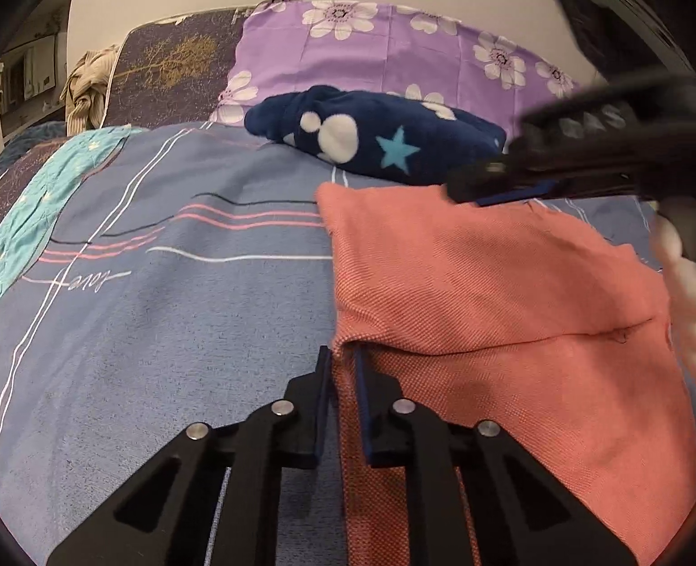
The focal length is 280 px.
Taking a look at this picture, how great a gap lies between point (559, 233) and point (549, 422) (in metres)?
0.225

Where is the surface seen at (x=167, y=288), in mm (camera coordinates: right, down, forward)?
(-114, 3, 147)

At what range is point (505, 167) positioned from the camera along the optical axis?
101mm

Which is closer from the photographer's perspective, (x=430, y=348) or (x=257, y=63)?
(x=430, y=348)

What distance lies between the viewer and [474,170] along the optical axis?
0.118 m

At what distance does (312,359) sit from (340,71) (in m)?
0.850

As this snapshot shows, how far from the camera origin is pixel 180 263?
0.537 ft

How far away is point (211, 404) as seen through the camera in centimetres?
10.6

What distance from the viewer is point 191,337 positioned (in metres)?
0.130

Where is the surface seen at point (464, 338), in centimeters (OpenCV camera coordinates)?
(6.2, 3.0, 13.7)

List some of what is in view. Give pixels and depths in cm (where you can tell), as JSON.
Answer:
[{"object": "coral-red garment", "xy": [481, 284], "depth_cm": 16.3}, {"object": "blue striped bedsheet", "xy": [167, 329], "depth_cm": 13.0}, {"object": "purple flowered pillow", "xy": [391, 50], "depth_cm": 63.2}, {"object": "teal cloth", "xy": [32, 207]}]

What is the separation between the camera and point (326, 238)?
19.7cm

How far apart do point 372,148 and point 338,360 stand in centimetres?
27.7

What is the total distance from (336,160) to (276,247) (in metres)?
0.211

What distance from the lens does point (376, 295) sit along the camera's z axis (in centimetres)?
14.3

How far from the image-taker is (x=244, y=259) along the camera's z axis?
0.575ft

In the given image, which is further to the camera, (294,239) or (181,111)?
(181,111)

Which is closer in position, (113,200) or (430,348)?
(430,348)
